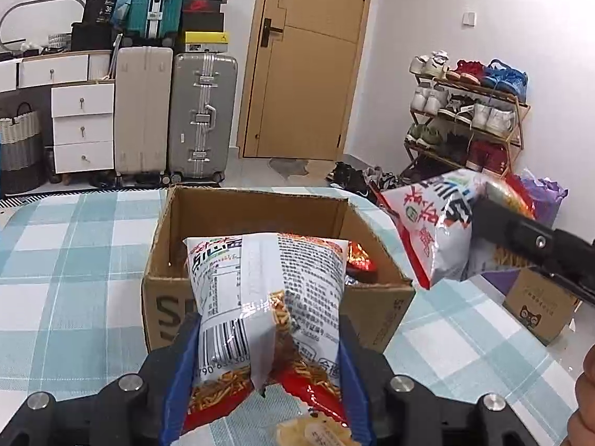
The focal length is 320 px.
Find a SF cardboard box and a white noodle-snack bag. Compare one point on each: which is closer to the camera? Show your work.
SF cardboard box: at (376, 307), depth ~ 29.0 cm
White noodle-snack bag: at (268, 293), depth ~ 11.0 cm
Compare the depths: 11.0 < 29.0
Closer: white noodle-snack bag
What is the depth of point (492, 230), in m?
0.158
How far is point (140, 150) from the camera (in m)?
2.296
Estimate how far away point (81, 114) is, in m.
1.940
